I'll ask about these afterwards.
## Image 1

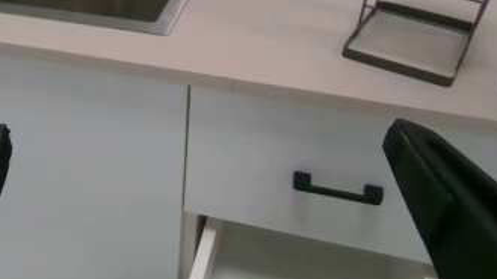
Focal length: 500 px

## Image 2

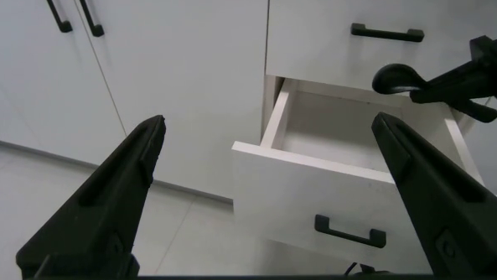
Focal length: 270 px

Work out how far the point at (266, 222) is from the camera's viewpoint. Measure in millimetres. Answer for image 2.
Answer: 465 mm
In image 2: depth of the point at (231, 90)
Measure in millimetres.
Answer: 567 mm
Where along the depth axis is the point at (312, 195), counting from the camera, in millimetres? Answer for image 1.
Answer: 635 mm
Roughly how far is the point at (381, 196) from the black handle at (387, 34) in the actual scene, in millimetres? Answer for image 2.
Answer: 239 mm
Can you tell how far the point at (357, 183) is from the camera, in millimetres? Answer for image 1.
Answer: 615 mm
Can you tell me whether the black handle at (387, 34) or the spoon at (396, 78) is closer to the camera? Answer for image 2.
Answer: the spoon
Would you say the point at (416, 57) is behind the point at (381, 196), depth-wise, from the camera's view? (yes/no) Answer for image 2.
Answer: yes
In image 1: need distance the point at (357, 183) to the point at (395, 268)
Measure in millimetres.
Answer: 291 mm
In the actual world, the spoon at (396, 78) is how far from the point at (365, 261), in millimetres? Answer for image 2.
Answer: 312 mm
